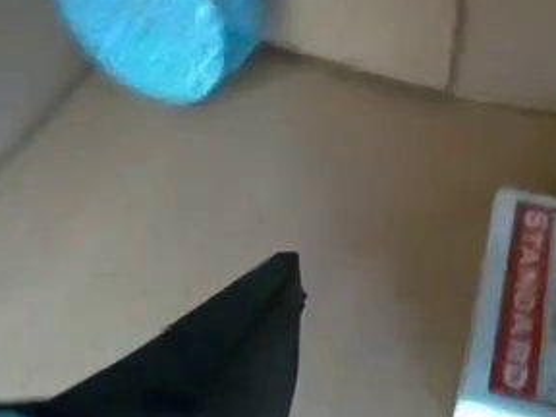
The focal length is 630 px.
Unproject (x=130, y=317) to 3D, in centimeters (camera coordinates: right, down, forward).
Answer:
(-3.9, 2.9, 18.1)

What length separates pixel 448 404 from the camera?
154 mm

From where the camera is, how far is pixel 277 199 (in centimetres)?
20.4

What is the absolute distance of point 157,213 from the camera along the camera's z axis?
0.671ft

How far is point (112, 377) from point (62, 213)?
5.85 inches

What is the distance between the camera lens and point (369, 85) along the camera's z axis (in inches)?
9.30

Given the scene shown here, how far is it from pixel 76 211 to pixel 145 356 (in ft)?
0.475

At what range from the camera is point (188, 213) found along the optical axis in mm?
203

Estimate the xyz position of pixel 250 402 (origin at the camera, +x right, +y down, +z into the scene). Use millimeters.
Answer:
(-3, 23, 77)

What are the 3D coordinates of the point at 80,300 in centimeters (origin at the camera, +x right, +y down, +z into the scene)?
(-5.3, 2.5, 18.7)

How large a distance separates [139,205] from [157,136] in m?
0.032

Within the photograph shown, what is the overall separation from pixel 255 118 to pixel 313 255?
0.064 meters

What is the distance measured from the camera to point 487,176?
0.662 ft

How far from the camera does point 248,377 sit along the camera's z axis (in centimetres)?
7.5

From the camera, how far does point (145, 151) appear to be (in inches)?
8.77

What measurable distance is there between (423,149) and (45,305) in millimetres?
125

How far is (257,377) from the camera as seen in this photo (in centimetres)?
7.9

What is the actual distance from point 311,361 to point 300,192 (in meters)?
0.060
